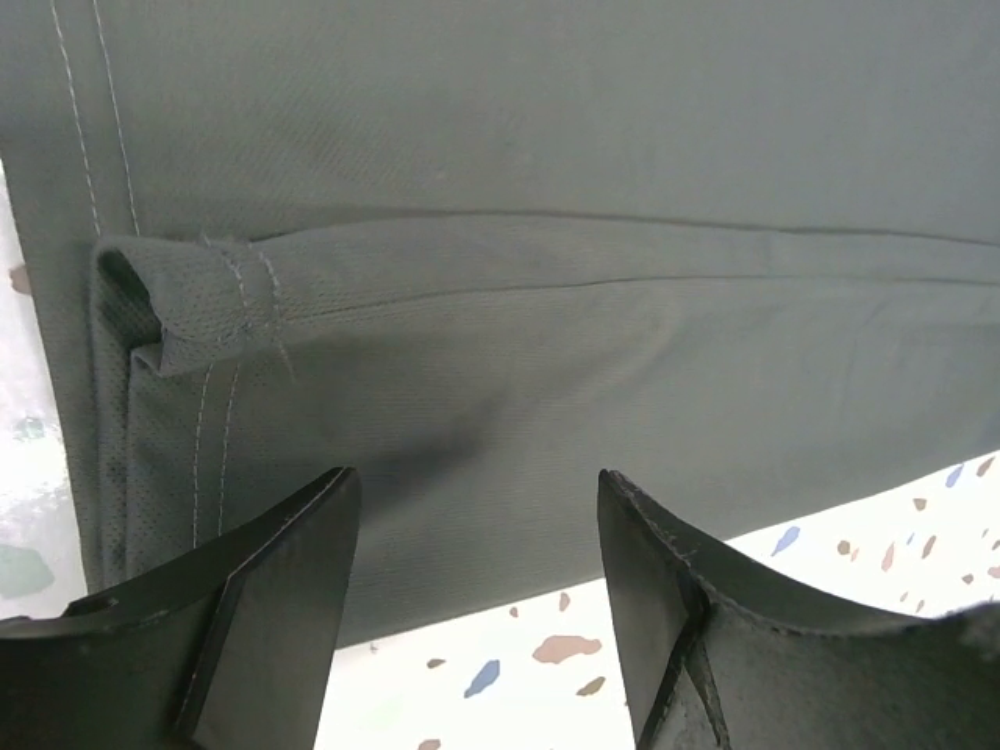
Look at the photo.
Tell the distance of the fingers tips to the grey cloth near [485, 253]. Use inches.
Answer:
about 2.3 inches
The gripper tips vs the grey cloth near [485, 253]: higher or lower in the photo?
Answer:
lower
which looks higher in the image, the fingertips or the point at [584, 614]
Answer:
the fingertips
